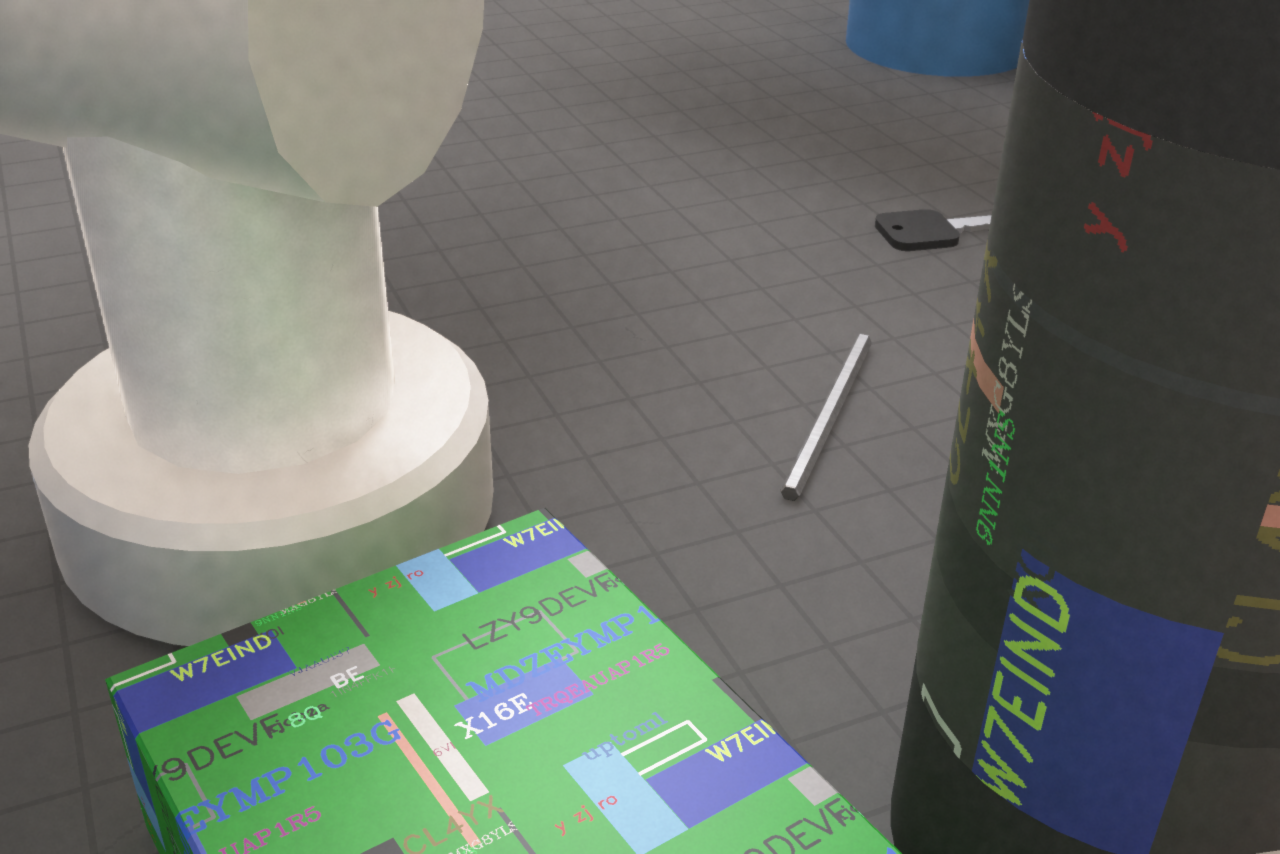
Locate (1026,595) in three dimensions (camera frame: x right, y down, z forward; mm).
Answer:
(56, 24, 196)

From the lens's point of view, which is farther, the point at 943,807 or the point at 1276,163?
the point at 943,807

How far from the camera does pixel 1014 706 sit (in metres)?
0.206

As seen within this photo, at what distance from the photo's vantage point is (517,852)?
0.205 meters

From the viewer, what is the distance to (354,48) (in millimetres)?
245

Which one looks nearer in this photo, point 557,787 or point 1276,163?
point 1276,163

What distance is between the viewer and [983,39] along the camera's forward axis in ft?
1.991

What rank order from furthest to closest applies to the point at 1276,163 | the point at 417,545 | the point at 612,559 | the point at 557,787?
the point at 612,559 → the point at 417,545 → the point at 557,787 → the point at 1276,163

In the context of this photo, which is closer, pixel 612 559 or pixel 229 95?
pixel 229 95

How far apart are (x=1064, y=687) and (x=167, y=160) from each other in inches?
7.19

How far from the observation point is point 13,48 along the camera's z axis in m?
0.240

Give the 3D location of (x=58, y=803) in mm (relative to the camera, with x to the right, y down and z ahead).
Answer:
(-112, 73, 262)

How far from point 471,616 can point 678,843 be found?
0.206 feet

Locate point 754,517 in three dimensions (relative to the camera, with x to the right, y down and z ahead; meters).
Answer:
(0.029, 0.023, 0.340)

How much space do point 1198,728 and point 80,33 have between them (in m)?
0.209

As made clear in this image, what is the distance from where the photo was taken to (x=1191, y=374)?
6.43 inches

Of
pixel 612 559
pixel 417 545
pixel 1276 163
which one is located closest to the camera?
pixel 1276 163

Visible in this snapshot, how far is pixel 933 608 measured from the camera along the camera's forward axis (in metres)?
0.226

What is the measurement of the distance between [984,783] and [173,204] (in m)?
0.180

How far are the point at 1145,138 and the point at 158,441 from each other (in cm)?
21.7

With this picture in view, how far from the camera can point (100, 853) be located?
0.252 meters

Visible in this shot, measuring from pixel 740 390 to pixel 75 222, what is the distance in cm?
25.0

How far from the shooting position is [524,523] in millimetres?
272
